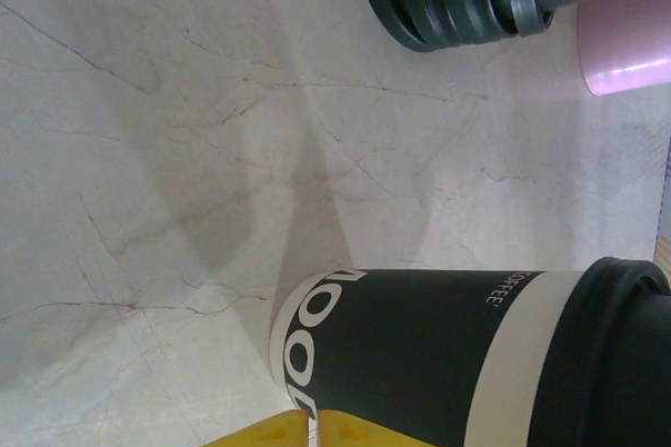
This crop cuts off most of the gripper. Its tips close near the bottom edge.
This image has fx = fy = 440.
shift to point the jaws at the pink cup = Right by 24 centimeters; up by 9 centimeters
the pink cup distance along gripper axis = 30 centimeters
